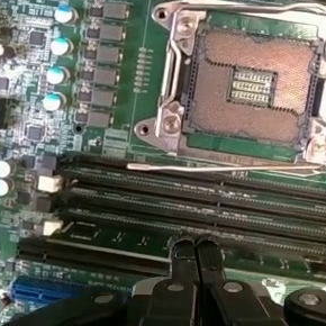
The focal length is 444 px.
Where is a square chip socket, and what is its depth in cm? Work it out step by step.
Location: (247, 88)
Endpoints: (189, 76), (312, 96)
Apparent size = sqrt((312 - 189)^2 + (96 - 76)^2) = 125 px
True size: about 5.9 cm
Depth = focal length * true size / apparent size = 444 * 5.9 / 125 = 21.0 cm
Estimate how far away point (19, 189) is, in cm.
22.1
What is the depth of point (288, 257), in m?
0.207
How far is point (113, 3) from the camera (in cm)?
20.7
